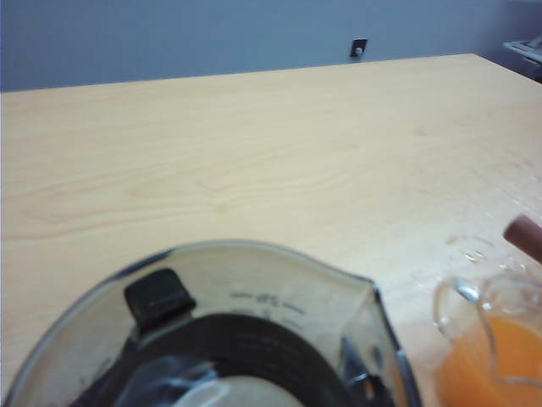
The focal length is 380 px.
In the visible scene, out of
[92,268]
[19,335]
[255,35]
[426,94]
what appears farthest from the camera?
[255,35]

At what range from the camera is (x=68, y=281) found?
0.718ft

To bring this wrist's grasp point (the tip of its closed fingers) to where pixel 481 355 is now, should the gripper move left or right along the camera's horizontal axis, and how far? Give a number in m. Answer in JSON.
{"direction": "right", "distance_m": 0.098}

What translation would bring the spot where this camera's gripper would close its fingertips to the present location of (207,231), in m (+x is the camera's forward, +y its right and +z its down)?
(0.169, -0.039, -0.020)

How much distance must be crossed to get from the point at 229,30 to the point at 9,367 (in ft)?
4.771

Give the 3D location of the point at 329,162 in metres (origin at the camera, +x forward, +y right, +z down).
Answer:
(0.352, 0.047, -0.039)

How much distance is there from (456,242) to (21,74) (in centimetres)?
139.5

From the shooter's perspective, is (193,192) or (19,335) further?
(193,192)

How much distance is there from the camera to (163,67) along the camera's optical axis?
1410mm

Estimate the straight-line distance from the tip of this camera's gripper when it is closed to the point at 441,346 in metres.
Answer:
0.166

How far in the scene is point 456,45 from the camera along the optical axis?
6.861 feet

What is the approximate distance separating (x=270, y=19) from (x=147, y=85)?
1.219m

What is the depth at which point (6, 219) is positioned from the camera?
0.249 metres

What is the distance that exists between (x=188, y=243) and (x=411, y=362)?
0.150 m

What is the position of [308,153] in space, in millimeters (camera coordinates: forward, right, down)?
(359, 29, -47)

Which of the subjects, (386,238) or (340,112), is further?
(340,112)

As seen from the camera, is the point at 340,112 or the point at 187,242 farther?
the point at 340,112

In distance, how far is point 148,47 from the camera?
52.68 inches

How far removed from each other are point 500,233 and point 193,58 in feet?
4.467

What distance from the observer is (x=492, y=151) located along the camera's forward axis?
1.348ft

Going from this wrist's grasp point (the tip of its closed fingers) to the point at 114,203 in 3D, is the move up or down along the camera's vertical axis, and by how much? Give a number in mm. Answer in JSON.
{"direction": "up", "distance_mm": 39}

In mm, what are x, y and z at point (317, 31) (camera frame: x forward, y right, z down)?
(1635, 165, -731)

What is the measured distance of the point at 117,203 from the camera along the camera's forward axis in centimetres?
27.3

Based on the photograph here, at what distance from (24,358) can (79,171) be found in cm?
15.2

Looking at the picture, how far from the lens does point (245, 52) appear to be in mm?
1529

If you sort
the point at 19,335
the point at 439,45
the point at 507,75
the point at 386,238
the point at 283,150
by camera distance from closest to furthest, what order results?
the point at 19,335
the point at 386,238
the point at 283,150
the point at 507,75
the point at 439,45

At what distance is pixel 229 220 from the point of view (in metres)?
0.275
